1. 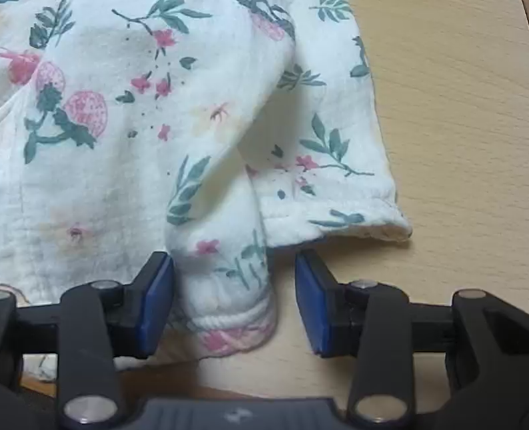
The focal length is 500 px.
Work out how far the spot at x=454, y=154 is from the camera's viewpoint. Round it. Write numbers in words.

twenty centimetres

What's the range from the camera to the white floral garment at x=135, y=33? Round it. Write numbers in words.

fifteen centimetres

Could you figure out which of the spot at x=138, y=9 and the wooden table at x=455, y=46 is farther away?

the wooden table at x=455, y=46

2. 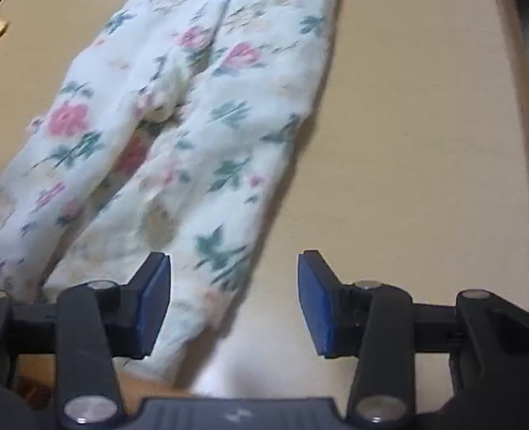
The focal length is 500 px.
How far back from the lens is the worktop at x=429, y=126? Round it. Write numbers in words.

twenty-nine centimetres

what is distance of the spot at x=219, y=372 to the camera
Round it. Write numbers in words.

twenty-two centimetres

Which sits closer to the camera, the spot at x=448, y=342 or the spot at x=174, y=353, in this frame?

the spot at x=448, y=342

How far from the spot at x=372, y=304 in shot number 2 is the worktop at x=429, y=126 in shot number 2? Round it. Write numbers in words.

twenty-two centimetres

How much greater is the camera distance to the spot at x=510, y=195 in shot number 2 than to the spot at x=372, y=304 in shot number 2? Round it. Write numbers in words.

sixteen centimetres

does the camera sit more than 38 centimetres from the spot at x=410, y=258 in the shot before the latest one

no

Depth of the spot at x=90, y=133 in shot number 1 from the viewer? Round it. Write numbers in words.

fifteen centimetres

